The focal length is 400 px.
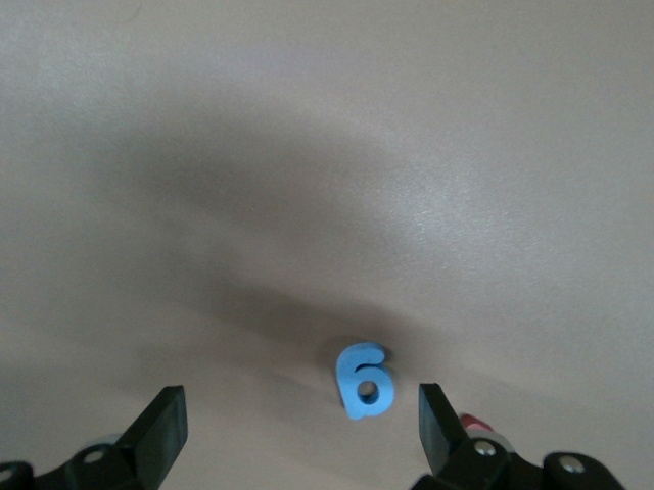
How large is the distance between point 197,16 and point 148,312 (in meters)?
0.129

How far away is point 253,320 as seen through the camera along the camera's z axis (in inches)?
7.07

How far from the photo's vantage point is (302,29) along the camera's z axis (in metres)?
0.160

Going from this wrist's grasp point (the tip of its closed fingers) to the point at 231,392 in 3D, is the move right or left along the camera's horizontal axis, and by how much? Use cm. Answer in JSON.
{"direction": "left", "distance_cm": 3.5}

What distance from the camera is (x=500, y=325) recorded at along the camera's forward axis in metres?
0.180

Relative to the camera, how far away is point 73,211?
172mm

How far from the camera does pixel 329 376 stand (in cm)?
18.4

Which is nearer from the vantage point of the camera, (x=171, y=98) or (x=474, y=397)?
(x=171, y=98)

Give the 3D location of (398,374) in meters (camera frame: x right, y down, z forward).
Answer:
(0.032, 0.059, 0.184)

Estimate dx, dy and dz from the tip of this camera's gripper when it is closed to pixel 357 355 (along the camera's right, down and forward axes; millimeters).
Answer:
(23, -11, 12)

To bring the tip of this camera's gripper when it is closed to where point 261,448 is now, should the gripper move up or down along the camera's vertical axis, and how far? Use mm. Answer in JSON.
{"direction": "down", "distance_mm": 38}

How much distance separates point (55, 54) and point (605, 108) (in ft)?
0.756

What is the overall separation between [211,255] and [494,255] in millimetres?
125

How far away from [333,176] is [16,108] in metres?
0.136

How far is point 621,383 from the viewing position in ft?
0.603

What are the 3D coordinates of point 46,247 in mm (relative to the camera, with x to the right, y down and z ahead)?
(-126, 0, 174)

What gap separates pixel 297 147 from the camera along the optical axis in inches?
6.61

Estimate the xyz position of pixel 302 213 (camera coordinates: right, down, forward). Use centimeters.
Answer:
(-1.2, -1.4, 17.2)

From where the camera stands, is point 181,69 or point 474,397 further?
point 474,397

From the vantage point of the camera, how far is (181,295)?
178 millimetres

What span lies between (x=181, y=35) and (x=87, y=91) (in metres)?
0.046

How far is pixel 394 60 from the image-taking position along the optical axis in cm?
16.2

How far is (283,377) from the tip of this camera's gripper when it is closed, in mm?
23

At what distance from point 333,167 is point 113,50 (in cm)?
10.3
